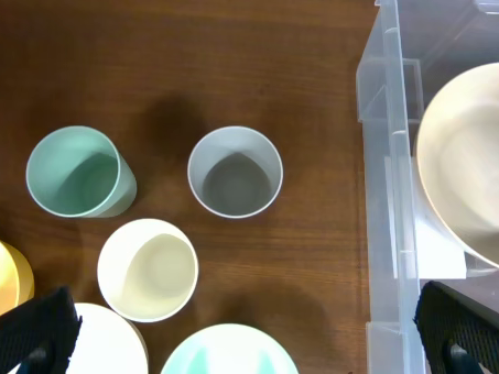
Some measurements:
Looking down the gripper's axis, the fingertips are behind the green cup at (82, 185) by 9.9 inches.
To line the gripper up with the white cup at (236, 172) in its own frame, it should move 0.6 inches to the left and 3.5 inches down.
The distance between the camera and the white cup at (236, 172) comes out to 14.8 inches.
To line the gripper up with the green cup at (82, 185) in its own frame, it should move 6.7 inches to the left and 3.7 inches down.
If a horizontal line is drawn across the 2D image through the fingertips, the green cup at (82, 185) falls above it.
